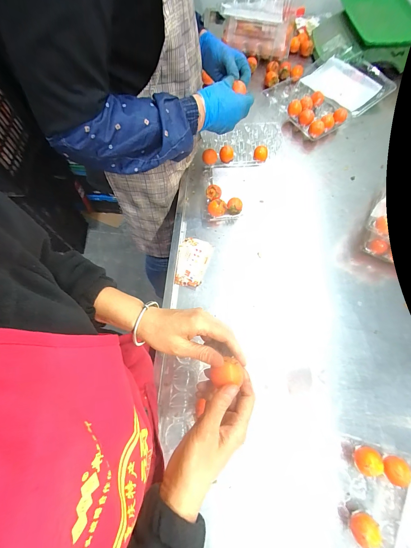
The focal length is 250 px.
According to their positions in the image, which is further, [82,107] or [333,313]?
[333,313]

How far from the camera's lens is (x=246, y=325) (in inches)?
20.93

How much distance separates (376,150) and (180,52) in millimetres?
642

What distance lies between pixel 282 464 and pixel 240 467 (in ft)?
0.25

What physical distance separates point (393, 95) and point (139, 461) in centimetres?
129.6

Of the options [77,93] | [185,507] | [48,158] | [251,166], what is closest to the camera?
[185,507]

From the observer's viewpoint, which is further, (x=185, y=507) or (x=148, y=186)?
(x=148, y=186)

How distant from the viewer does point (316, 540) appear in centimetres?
39.8

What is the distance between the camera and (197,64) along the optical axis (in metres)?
0.51

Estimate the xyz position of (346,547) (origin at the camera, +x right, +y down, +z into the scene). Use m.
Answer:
(0.226, 0.437, 0.394)

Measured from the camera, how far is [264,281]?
56.8cm

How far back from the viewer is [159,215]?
68.9cm

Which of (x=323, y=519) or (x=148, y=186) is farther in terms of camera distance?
(x=148, y=186)

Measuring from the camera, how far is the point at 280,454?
0.45 meters

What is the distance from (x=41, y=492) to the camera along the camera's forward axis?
0.433ft

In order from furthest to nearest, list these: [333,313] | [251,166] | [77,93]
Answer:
[251,166] > [333,313] > [77,93]

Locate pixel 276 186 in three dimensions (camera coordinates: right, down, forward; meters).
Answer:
(0.192, -0.238, 0.670)

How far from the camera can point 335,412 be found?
0.47m

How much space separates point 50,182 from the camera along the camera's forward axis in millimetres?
1325

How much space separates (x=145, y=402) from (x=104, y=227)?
4.552ft

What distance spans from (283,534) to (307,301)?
40.5 centimetres

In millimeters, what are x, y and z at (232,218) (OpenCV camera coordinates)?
(69, -142, 625)

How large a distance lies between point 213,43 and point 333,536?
991 mm
